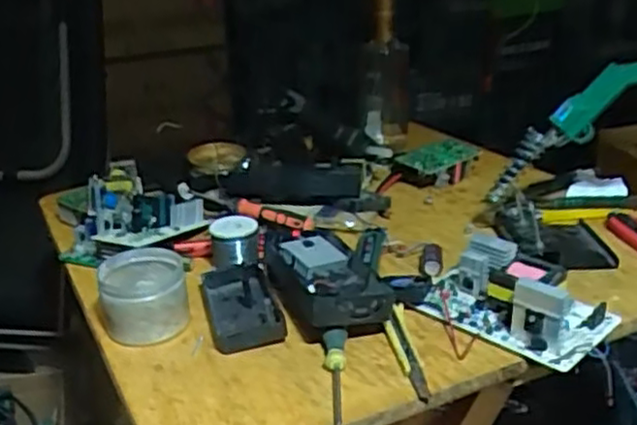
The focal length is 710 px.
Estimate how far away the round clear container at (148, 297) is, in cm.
69.0
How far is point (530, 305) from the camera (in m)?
0.64
